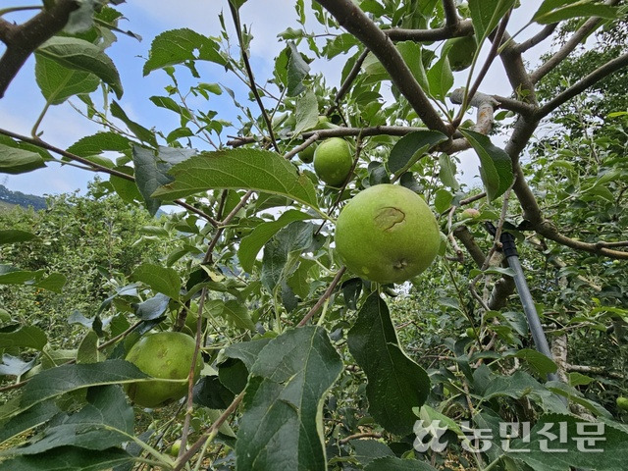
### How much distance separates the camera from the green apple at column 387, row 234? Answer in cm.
~23.9 cm

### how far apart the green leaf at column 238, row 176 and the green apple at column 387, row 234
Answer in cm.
~8.9 cm

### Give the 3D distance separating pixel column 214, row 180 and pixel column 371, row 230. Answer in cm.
~9.2 cm

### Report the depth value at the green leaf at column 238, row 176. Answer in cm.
~24.7 cm

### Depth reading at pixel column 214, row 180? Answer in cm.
~24.6 cm

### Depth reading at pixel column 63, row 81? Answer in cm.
~26.7 cm

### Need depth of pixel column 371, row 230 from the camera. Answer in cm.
~24.2 cm

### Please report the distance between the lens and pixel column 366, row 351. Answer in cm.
~27.4 cm

